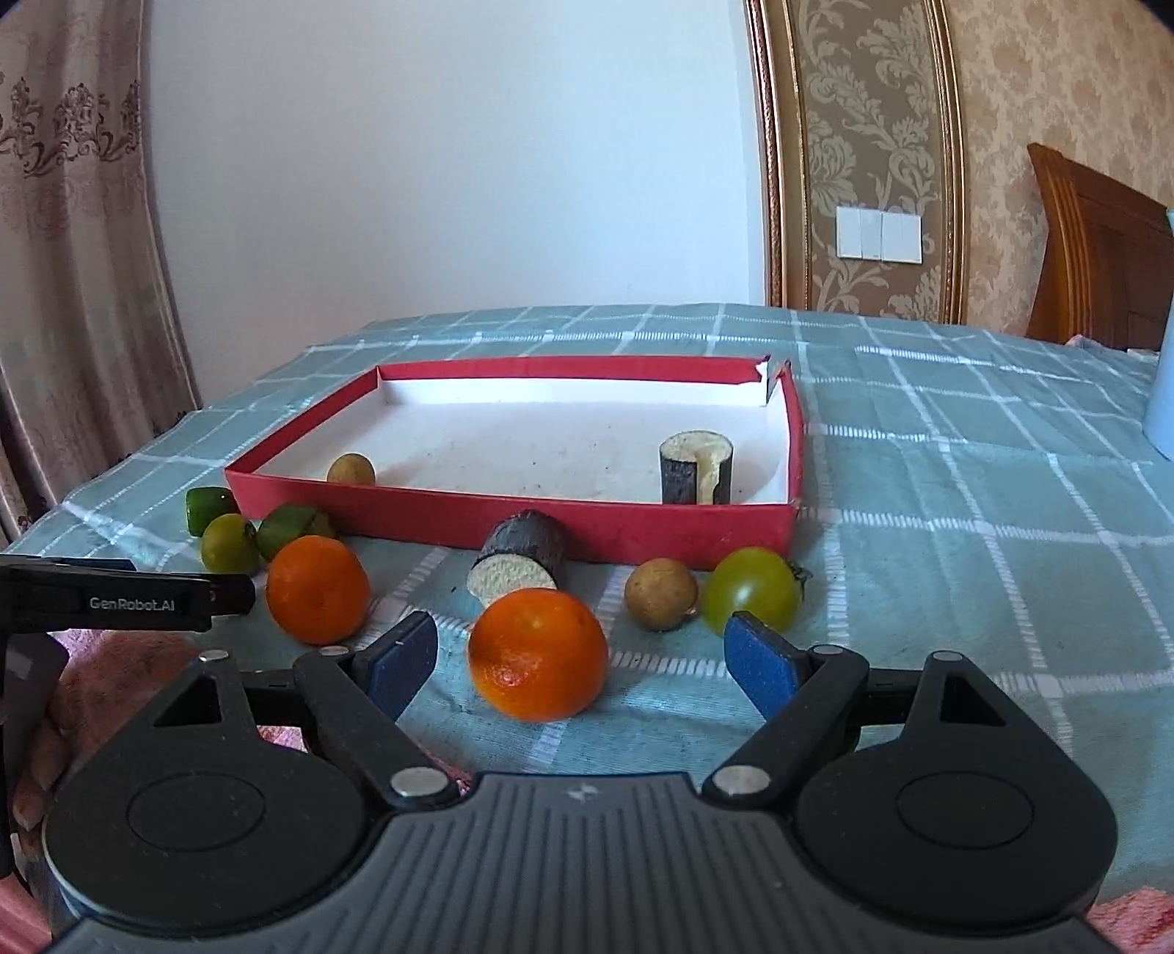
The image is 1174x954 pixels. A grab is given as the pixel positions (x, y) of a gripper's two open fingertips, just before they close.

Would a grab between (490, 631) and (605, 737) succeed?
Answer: Yes

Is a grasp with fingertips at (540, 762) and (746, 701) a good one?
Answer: No

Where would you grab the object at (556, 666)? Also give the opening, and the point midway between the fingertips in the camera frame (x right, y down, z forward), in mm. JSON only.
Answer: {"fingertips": [[445, 696], [637, 658]], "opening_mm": 65, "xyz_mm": [-14, 62, 173]}

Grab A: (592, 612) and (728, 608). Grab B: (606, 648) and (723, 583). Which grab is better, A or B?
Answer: A

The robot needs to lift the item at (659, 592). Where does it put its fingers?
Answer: [[598, 604], [723, 607]]

